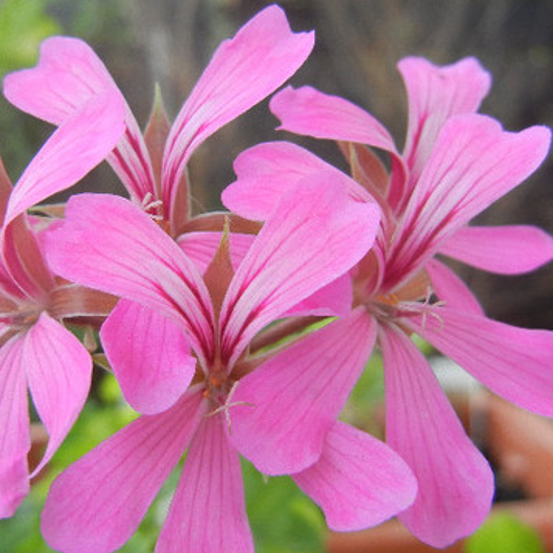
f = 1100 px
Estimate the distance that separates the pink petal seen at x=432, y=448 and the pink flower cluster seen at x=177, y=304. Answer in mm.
34 millimeters
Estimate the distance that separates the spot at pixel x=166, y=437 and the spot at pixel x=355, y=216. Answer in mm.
33 millimeters
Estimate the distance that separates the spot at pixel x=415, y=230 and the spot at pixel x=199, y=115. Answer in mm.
29 millimeters
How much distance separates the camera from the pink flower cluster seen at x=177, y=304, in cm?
12.1 centimeters
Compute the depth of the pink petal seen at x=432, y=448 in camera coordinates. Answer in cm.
12.6 centimeters
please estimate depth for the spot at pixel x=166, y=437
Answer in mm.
124 millimeters
